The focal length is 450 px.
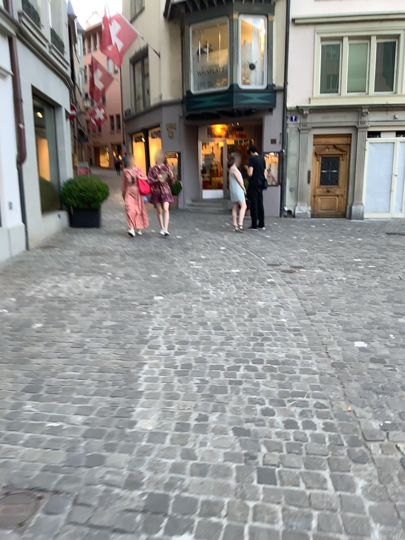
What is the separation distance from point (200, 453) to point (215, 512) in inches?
14.3

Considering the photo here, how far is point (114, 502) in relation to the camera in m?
1.73

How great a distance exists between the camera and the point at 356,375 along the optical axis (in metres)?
2.82

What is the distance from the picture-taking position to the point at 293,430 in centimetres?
223

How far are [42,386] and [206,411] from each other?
39.7 inches

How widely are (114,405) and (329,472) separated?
117 centimetres

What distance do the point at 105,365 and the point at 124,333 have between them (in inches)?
23.9

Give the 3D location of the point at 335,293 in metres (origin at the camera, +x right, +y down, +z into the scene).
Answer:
(1.42, 0.31, 4.74)

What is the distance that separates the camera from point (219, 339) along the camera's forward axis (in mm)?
3447

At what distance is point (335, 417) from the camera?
2340 mm

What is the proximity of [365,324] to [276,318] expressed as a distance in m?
0.74

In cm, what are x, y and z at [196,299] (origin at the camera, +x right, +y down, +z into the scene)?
(-6, 36, 453)

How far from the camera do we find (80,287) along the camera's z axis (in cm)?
498

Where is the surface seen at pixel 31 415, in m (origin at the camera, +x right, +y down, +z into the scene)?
(-0.89, 0.79, 2.34)

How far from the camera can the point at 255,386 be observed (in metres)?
2.70

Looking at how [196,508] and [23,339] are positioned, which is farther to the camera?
[23,339]

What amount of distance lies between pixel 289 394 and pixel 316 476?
713 mm

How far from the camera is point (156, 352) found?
10.5ft

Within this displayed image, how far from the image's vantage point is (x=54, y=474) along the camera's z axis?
1.89 m
